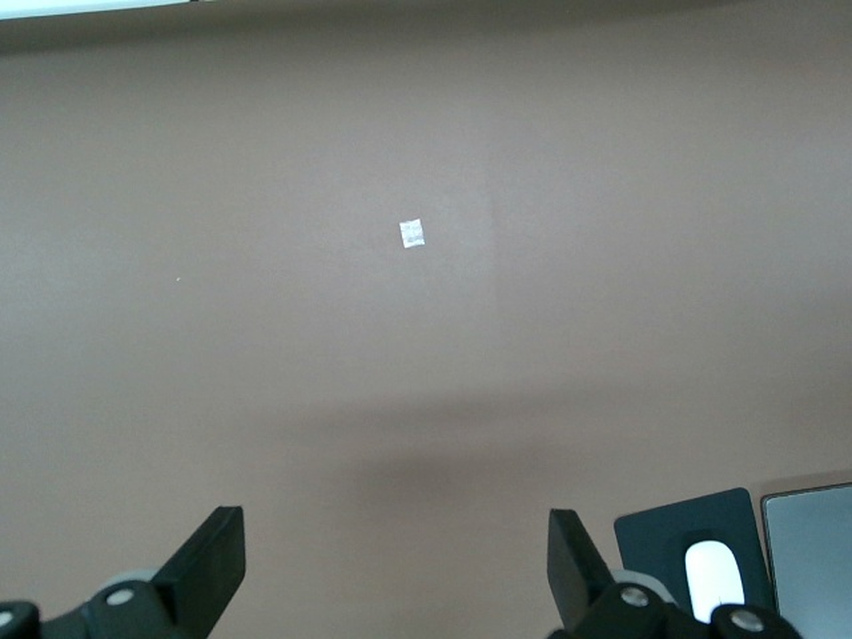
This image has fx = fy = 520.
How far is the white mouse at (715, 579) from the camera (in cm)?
59.0
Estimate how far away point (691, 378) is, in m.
0.595
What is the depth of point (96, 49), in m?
0.591
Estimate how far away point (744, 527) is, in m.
0.601
